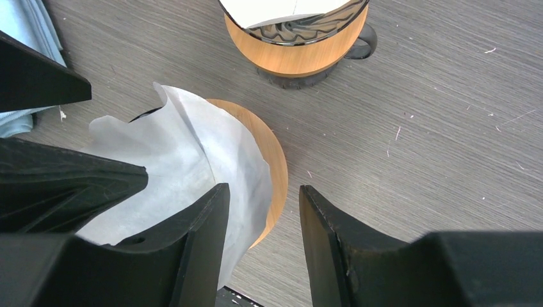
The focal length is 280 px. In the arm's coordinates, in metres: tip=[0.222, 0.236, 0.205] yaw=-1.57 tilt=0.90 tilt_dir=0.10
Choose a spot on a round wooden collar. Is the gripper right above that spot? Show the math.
Round wooden collar: pixel (291, 62)
Where the gripper would land: (262, 190)
Error right in the picture ≈ 0.013 m
Error up in the picture ≈ 0.098 m
Picture right, in the arm's axes = (cos(yaw), sin(yaw)) = (cos(-1.57), sin(-1.57)) = (0.001, -1.000)
Picture up, in the arm's axes = (-sin(yaw), cos(yaw)) = (1.000, 0.001)
Move = error right · picture right + error up · picture up = 0.013 · (0.001, -1.000) + 0.098 · (1.000, 0.001) = (0.098, -0.013) m
Target = tip + move = (0.222, 0.236) + (0.098, -0.013) = (0.320, 0.223) m
Distance to move = √(0.098² + (-0.013)²) = 0.099 m
Lined up (within 0.02 m)? 0.099 ≥ 0.02, so no
